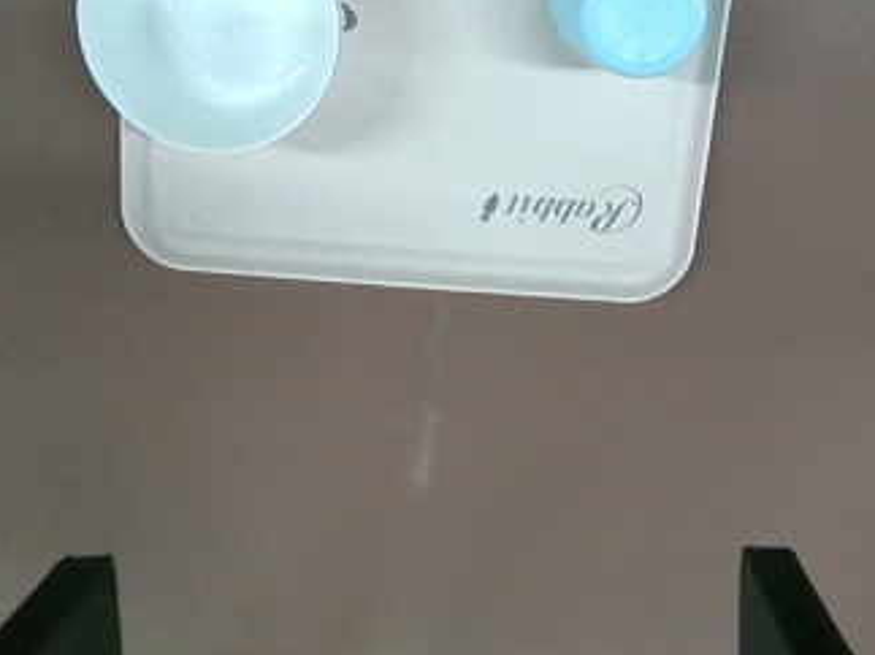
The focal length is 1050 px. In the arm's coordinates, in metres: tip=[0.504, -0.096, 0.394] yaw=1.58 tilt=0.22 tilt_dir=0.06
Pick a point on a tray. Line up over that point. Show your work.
Tray: pixel (478, 161)
Where the gripper would land: (470, 62)
Gap right in the picture ≈ 0.003 m
Gap up in the picture ≈ -0.053 m
Picture right, in the arm's axes = (cos(yaw), sin(yaw)) = (cos(1.58), sin(1.58)) = (-0.009, 1.000)
Picture up, in the arm's axes = (-sin(yaw), cos(yaw)) = (-1.000, -0.009)
Move = gap right * picture right + gap up * picture up = 0.003 * (-0.009, 1.000) + (-0.053) * (-1.000, -0.009) = (0.053, 0.003) m
Target = tip + move = (0.504, -0.096) + (0.053, 0.003) = (0.557, -0.093) m
Distance to move = sqrt(0.053^2 + 0.003^2) = 0.053 m
Lined up already (within 0.02 m)? 0.053 >= 0.02, so no
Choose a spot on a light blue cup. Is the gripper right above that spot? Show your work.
Light blue cup: pixel (629, 6)
Where the gripper would land: (470, 62)
Gap right in the picture ≈ 0.069 m
Gap up in the picture ≈ 0.040 m
Picture right, in the arm's axes = (cos(yaw), sin(yaw)) = (cos(1.58), sin(1.58)) = (-0.009, 1.000)
Picture up, in the arm's axes = (-sin(yaw), cos(yaw)) = (-1.000, -0.009)
Move = gap right * picture right + gap up * picture up = 0.069 * (-0.009, 1.000) + 0.040 * (-1.000, -0.009) = (-0.041, 0.069) m
Target = tip + move = (0.504, -0.096) + (-0.041, 0.069) = (0.463, -0.027) m
Distance to move = sqrt((-0.041)^2 + 0.069^2) = 0.080 m
Lined up (within 0.02 m)? 0.080 >= 0.02, so no
